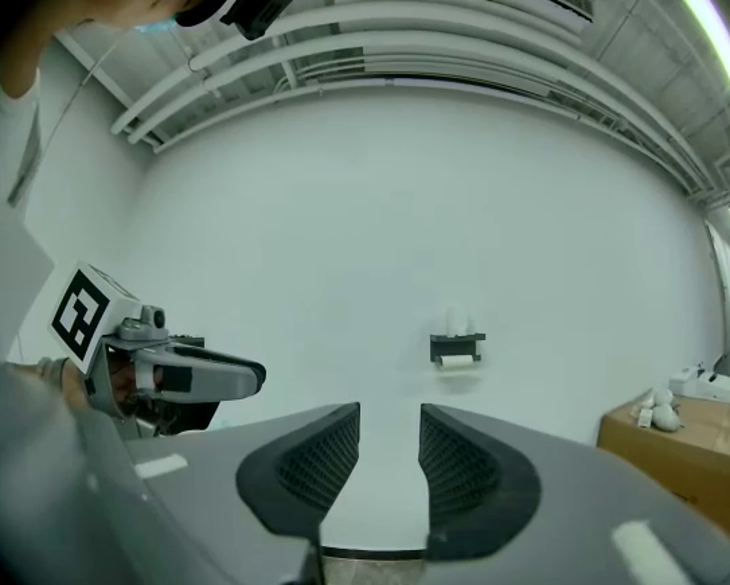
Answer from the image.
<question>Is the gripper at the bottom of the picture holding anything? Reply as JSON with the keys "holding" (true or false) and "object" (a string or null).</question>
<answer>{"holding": false, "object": null}</answer>
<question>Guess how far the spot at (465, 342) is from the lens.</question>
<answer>0.572 meters</answer>
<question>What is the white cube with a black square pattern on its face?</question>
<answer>It is a cube with a printed visual marker, attached to another gripper.</answer>
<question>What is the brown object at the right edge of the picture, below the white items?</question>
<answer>A cardboard box</answer>
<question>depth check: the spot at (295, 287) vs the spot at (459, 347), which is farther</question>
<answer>The spot at (295, 287)</answer>
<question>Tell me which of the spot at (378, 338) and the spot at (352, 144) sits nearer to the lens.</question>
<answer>The spot at (378, 338)</answer>
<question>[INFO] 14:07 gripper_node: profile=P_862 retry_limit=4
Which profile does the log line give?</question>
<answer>The log line gives the profile as P_862.</answer>
